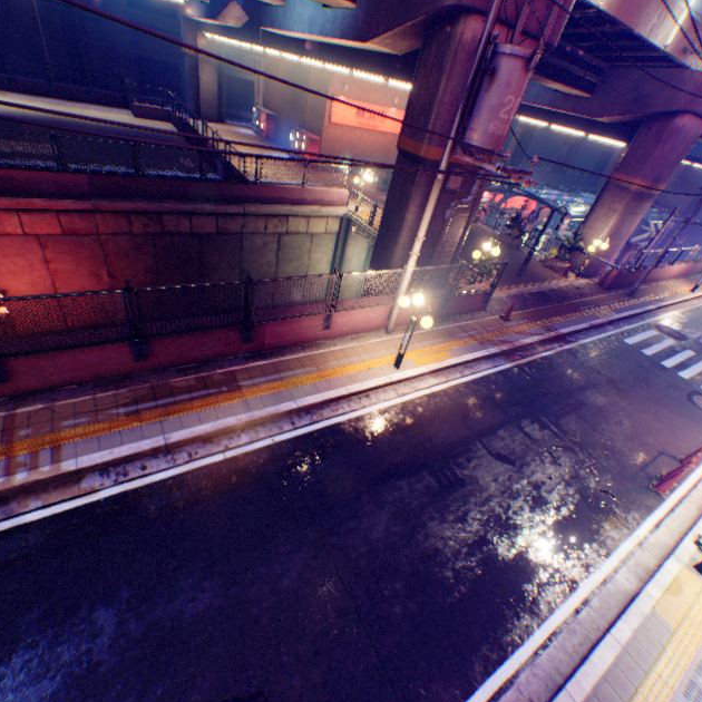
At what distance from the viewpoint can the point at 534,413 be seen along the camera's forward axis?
10.1 m

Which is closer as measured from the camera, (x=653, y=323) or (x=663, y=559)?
(x=663, y=559)

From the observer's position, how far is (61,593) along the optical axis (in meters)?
4.97

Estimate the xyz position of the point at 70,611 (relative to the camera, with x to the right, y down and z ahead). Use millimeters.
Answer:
(-3792, 3523, 4844)

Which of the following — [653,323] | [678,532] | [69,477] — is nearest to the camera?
[69,477]

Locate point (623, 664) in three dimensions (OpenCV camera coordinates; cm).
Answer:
(421, 485, 551)

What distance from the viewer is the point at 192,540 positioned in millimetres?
5816

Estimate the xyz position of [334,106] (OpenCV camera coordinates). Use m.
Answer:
(-1.10, -16.62, 24.21)

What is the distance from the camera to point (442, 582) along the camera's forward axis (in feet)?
20.0

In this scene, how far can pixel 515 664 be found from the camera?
5399 mm

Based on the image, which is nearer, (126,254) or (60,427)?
(60,427)

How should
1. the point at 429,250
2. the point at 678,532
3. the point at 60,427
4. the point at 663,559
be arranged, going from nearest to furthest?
the point at 60,427, the point at 663,559, the point at 678,532, the point at 429,250

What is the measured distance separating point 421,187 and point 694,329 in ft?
57.0

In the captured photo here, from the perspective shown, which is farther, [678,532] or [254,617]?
[678,532]

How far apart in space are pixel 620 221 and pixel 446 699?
22001mm

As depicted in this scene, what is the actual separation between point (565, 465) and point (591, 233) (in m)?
16.0

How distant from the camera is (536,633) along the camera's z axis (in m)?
5.79

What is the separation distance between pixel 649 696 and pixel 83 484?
946 centimetres

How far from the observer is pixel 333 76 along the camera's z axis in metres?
23.2

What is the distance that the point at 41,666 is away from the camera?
439 centimetres

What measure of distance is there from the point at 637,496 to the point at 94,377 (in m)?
12.7

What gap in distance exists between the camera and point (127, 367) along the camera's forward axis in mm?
7785

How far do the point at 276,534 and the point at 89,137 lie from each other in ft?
85.1
